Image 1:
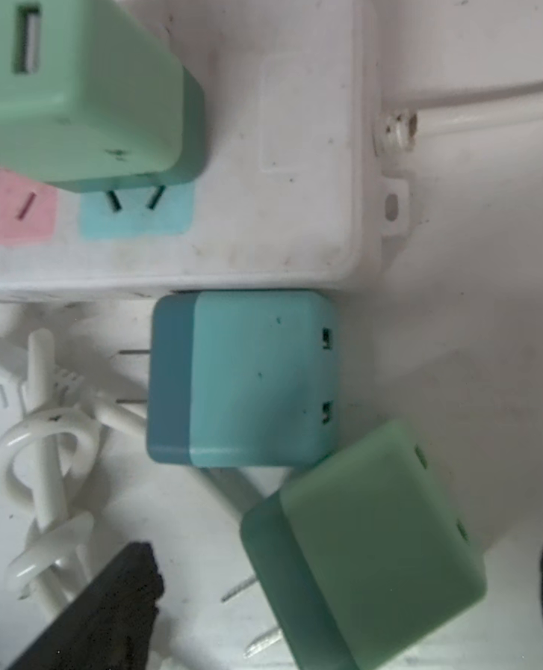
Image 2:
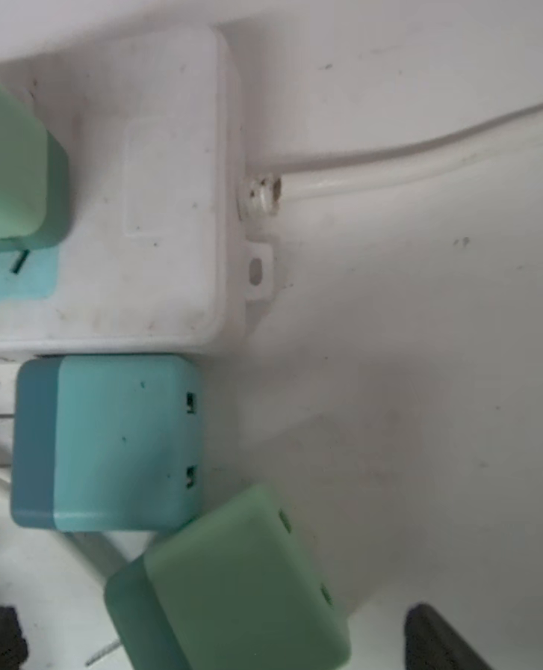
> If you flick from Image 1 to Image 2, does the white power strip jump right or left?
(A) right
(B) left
(B) left
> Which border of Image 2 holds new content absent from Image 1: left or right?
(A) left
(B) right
(B) right
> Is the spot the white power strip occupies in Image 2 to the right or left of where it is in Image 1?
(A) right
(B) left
(B) left
